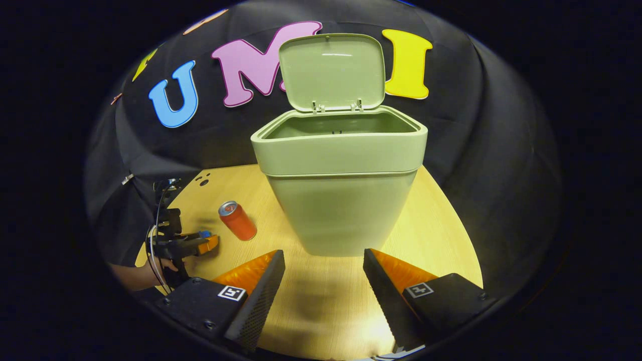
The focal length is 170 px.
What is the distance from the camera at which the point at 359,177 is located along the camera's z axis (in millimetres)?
161

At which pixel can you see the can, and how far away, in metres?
(237,221), 0.330 metres

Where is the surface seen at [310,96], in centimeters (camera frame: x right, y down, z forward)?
(-1.9, -19.5, 26.5)

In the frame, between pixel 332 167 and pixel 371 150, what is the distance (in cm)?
4.1

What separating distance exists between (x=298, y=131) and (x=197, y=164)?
0.742m

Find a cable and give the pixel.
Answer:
(152, 250)

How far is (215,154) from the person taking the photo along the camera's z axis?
0.630 metres

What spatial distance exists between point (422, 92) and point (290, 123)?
0.423m

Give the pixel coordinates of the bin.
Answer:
(341, 195)

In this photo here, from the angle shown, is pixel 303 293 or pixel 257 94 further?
pixel 257 94

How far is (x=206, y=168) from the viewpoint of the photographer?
73.1 centimetres

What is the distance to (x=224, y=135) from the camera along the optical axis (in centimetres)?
53.2

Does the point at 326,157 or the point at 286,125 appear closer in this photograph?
the point at 326,157

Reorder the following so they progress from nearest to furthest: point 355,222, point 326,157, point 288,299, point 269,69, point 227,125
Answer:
1. point 326,157
2. point 355,222
3. point 288,299
4. point 269,69
5. point 227,125

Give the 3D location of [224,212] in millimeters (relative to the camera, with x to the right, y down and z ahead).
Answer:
(-219, 69, 317)

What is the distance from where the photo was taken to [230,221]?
0.322 metres

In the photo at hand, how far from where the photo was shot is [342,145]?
13.7 centimetres

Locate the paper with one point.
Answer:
(204,233)

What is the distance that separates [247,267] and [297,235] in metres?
0.184

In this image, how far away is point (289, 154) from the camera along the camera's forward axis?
0.149 meters

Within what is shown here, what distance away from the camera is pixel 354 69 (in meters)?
0.215
